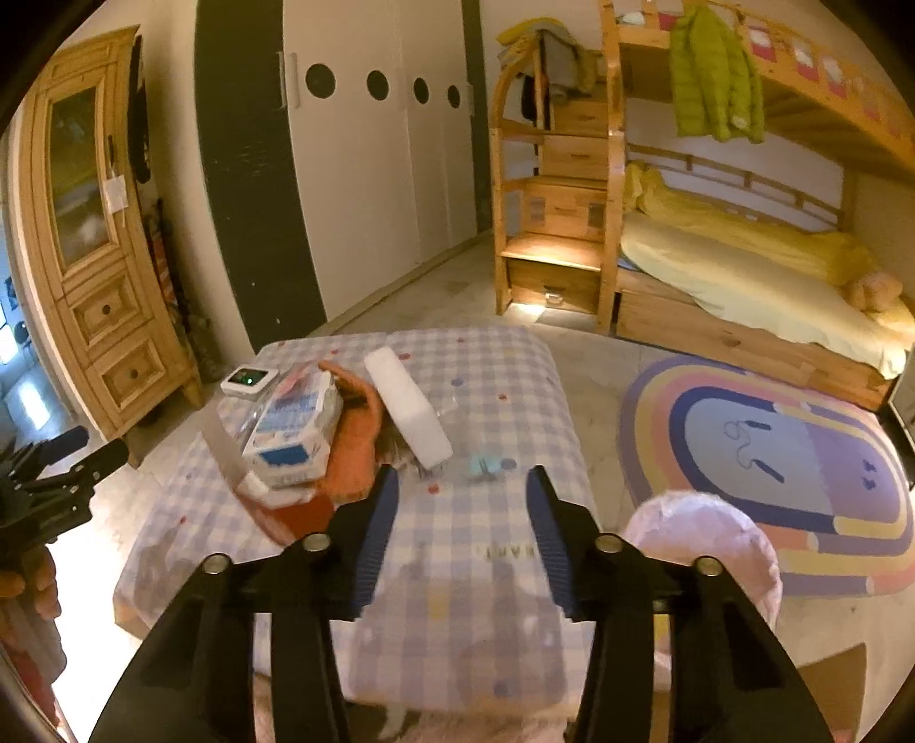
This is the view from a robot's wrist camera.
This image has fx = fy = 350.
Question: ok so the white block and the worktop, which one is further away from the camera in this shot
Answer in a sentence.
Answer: The worktop is further.

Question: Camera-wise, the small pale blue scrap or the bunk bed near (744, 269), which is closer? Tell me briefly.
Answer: Looks like the small pale blue scrap.

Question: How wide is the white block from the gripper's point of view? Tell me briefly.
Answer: Close to 3.0 cm.

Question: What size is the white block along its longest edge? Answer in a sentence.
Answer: I make the white block about 11.8 cm.

